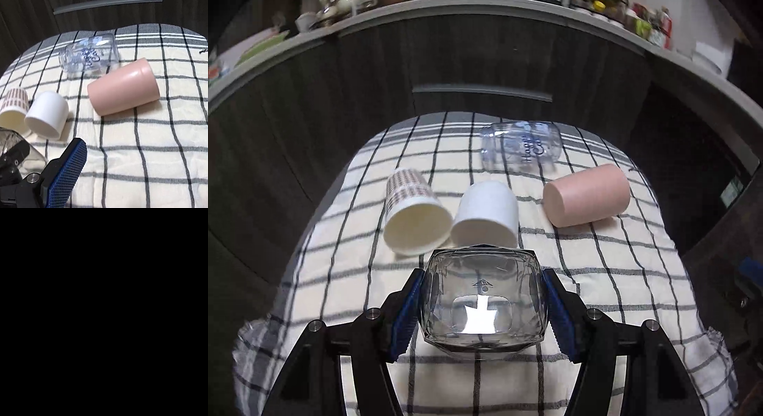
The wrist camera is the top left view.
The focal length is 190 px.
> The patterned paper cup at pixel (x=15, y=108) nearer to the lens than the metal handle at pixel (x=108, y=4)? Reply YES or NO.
YES
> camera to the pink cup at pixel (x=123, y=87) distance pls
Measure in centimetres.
~27.8 centimetres
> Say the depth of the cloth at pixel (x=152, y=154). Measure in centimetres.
~25.8 centimetres
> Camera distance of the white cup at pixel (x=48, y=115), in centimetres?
~28.0 centimetres
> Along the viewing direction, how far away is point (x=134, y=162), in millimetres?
~259 millimetres
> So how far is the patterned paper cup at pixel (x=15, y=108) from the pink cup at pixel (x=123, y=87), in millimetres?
~193 millimetres
